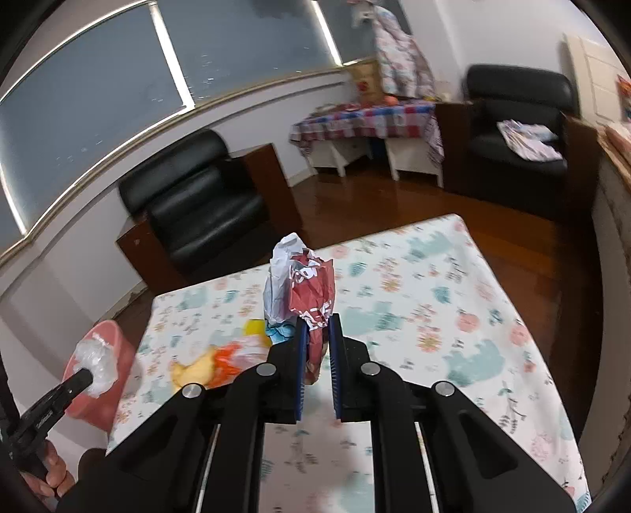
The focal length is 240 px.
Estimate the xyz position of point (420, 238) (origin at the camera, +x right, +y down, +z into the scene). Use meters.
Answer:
(0.135, -0.029, 0.295)

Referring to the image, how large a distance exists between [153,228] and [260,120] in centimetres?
121.9

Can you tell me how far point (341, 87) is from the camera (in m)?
2.072

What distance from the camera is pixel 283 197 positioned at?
49.88 inches

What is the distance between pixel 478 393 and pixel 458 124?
1.271m

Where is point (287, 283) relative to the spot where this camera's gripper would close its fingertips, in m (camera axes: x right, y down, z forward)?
(-0.017, -0.024, 0.002)

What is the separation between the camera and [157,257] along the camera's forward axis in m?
0.933

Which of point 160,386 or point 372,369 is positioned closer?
point 372,369

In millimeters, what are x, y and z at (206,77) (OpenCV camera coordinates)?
(-828, -1372, 1303)

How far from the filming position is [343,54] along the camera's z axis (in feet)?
5.953

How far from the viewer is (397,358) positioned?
19.5 cm

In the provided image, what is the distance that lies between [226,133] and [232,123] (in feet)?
0.317

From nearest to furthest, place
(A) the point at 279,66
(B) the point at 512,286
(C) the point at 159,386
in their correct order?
(C) the point at 159,386 < (B) the point at 512,286 < (A) the point at 279,66

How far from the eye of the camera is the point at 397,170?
1.567 metres

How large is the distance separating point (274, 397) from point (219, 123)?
6.433ft

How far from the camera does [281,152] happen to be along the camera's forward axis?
1.970 meters

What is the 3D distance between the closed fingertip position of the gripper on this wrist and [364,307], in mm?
133

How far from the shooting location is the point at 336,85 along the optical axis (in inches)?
79.99

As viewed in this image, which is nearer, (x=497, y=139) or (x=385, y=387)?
(x=385, y=387)

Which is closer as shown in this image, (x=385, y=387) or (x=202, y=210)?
(x=385, y=387)

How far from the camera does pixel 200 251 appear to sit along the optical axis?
1042 mm

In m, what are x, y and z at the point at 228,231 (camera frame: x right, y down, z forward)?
(-0.423, -0.138, 1.106)

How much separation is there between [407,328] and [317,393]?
10.3 centimetres

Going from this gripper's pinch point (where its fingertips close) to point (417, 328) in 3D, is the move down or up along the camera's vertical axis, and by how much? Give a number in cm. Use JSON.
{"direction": "down", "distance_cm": 2.9}

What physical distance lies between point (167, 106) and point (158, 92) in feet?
0.480

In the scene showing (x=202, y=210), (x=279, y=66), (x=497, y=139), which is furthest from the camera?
(x=279, y=66)

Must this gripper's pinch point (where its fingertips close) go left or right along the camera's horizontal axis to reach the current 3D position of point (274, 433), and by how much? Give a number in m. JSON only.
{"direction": "left", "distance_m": 0.038}
